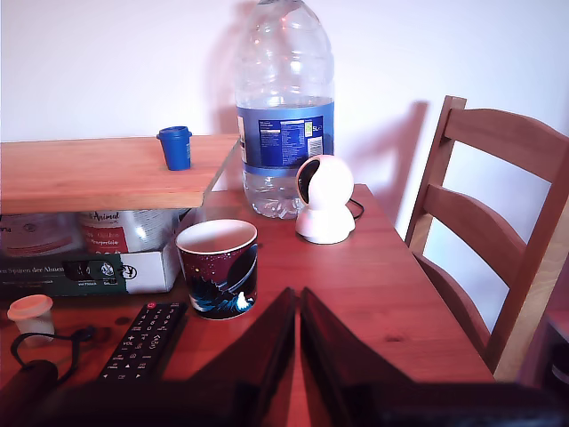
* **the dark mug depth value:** 41.6 cm
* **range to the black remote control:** 34.0 cm
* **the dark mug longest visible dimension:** 10.8 cm
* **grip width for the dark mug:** 7.6 cm
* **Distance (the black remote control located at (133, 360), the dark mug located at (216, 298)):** 10.0 cm
